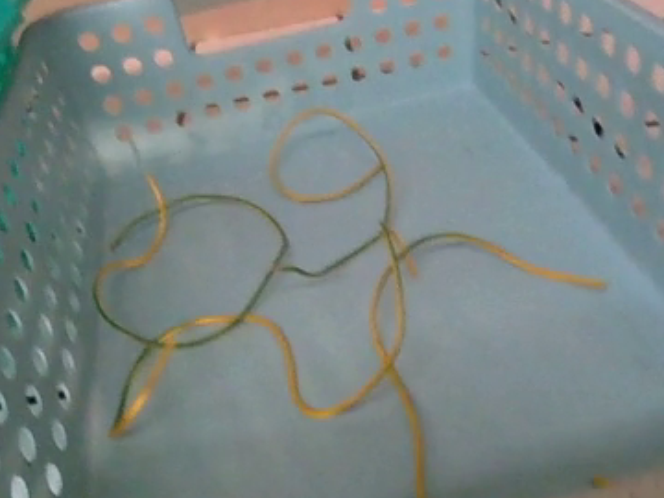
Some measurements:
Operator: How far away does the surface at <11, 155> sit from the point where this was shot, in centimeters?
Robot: The distance from the camera to the surface at <11, 155> is 23.6 cm.
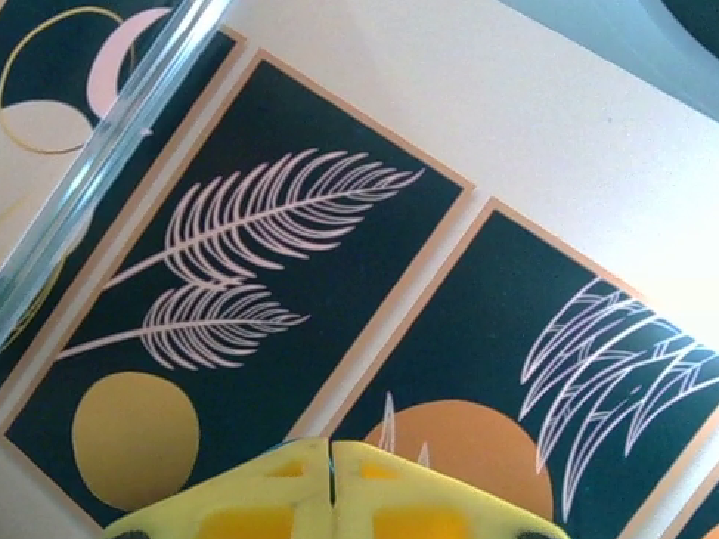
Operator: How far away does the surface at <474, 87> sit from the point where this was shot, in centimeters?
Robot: The distance from the camera to the surface at <474, 87> is 69.4 cm.
